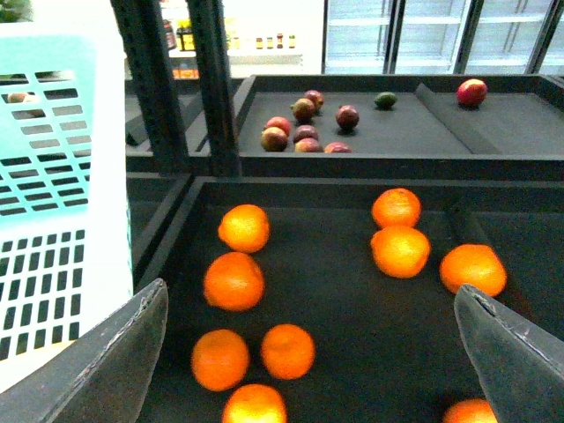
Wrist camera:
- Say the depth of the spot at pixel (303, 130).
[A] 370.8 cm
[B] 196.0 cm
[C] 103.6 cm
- C
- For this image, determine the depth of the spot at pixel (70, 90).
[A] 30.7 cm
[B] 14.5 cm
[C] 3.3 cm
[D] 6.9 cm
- A
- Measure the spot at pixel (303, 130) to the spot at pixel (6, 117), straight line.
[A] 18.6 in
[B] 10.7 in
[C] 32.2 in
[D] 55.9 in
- C
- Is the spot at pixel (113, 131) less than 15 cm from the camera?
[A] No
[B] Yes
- A
